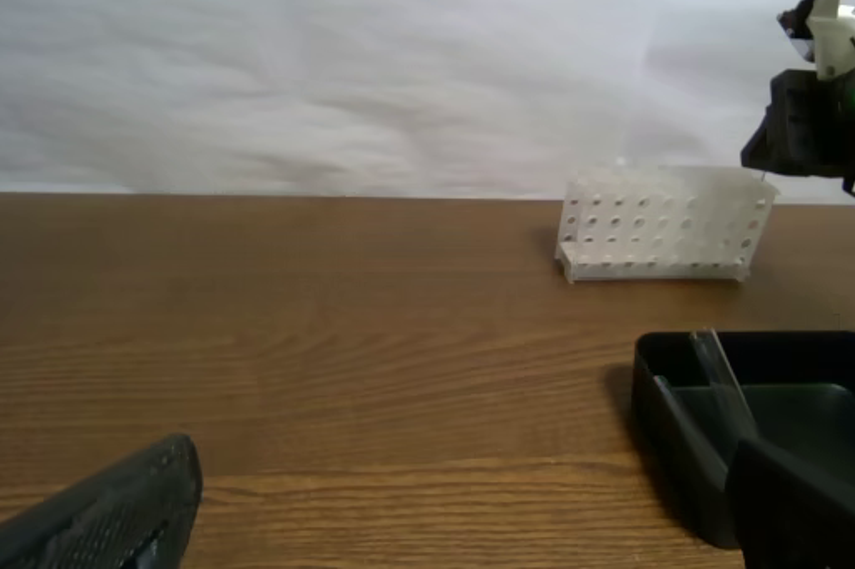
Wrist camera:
### In this picture, how far from the camera is the white perforated plastic rack at (658, 224), in millimeters?
479 mm.

### Do you know how wide the white perforated plastic rack at (658, 224) is, in millimeters?
Approximately 101 mm.

### How far off is the black tray at (847, 407) from whoever took this picture, in millimeters?
Somewhere near 369 mm.

### What's the biggest dimension of the white perforated plastic rack at (658, 224), in millimeters?
190 mm, roughly.

